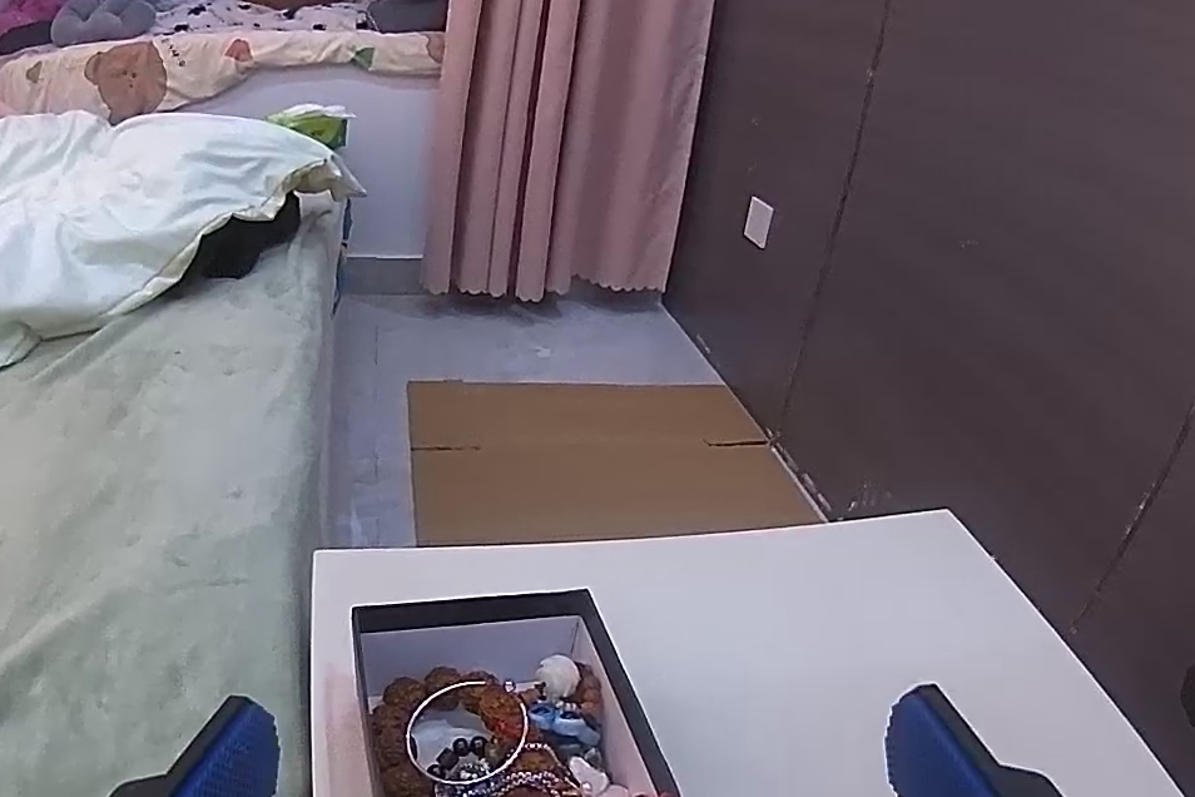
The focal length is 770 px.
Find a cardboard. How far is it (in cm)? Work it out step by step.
Location: (504, 460)
Opposite edges: (412, 463), (777, 454)
Size in the image = sqrt((777 - 412)^2 + (463 - 454)^2) = 365 px
Physical size ≈ 69.4 cm
Distance from the camera = focal length * physical size / size in the image = 770 * 69.4 / 365 = 146.4 cm
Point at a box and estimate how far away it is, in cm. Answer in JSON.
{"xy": [504, 635], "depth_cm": 34.6}
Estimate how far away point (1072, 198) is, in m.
0.758
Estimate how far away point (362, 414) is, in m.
1.419
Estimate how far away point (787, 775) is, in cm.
34.2
